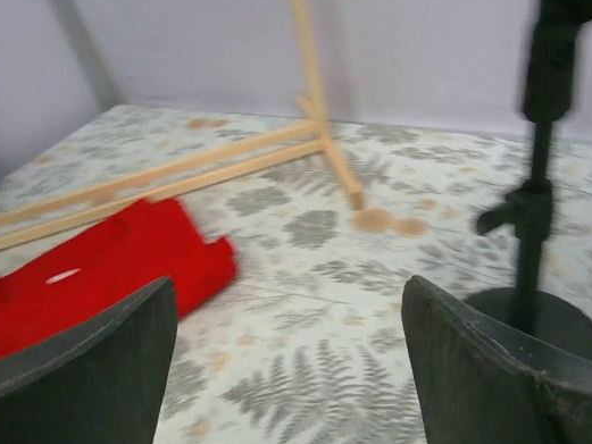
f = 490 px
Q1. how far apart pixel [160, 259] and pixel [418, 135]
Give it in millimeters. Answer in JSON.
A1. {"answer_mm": 340}

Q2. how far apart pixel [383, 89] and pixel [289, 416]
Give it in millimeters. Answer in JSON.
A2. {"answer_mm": 438}

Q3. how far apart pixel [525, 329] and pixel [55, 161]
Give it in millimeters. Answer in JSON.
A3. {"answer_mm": 713}

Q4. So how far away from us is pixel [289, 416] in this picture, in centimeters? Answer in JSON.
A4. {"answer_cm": 34}

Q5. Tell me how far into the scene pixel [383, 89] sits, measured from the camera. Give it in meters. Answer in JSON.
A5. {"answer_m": 0.63}

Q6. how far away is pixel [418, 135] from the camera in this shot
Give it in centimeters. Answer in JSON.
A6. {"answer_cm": 60}

